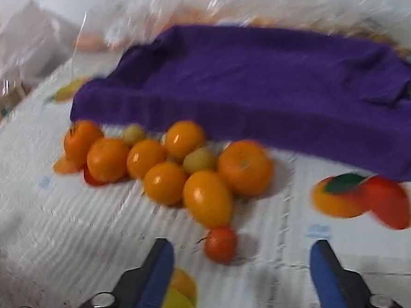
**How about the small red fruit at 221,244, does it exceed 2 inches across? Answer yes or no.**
No.

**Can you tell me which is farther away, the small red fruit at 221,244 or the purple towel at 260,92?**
The purple towel.

